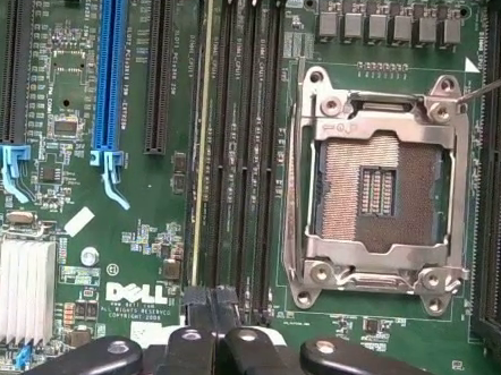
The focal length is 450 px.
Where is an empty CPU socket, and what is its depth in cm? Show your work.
Pixel: (376, 192)
Edge pixels: (373, 291), (385, 93)
Span in the image = √((385 − 373)² + (291 − 93)²) = 198 px
Real span ≈ 8.3 cm
Distance from the camera = focal length × real span / span in the image = 450 × 8.3 / 198 = 18.9 cm
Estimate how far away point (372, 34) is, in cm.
18.5
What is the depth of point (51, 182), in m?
0.193
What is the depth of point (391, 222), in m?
0.187
